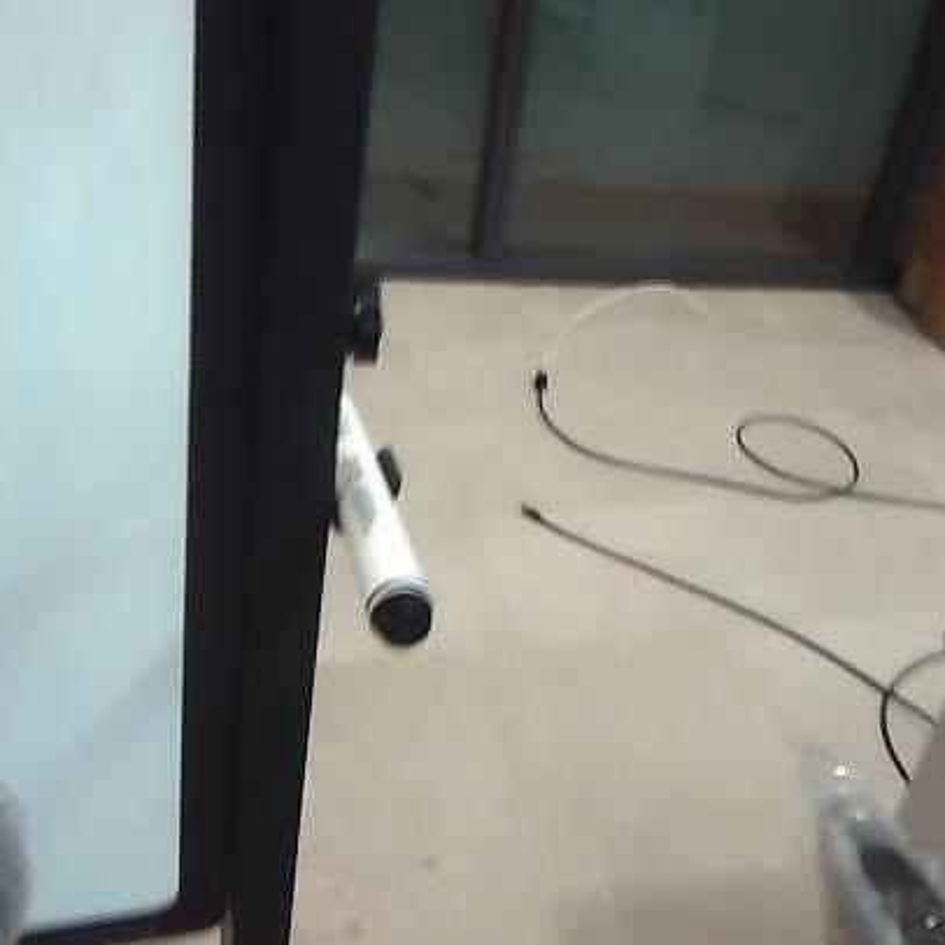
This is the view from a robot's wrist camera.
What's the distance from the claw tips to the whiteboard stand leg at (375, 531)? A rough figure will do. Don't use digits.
Seventeen centimetres.

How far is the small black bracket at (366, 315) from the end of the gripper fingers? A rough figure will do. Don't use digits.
Eighteen centimetres.

